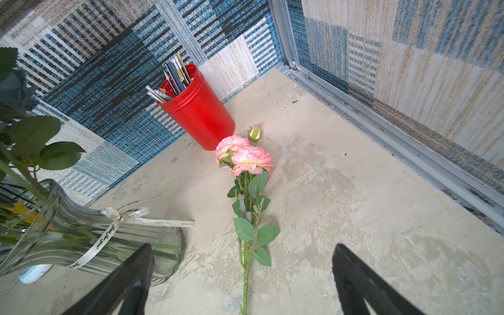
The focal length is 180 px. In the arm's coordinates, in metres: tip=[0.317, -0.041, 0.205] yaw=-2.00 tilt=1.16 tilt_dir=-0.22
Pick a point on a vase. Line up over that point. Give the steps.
Vase: pixel (67, 227)
Going straight down, the gripper lands at: (310, 283)
Error right in the image ≈ -0.224 m
Error up in the image ≈ 0.039 m
Image right, in the arm's axes = (cos(yaw), sin(yaw)) = (cos(-2.00), sin(-2.00)) = (-0.416, -0.909)
Image up, in the arm's axes = (-sin(yaw), cos(yaw)) = (0.909, -0.416)
Move = error right × image right + error up × image up = -0.224 × (-0.416, -0.909) + 0.039 × (0.909, -0.416) = (0.129, 0.187) m
Goal = tip + move = (0.317, -0.041) + (0.129, 0.187) = (0.446, 0.146) m
Length of the move = √(0.129² + 0.187²) = 0.227 m
Already lined up (within 0.02 m)? 0.227 ≥ 0.02, so no
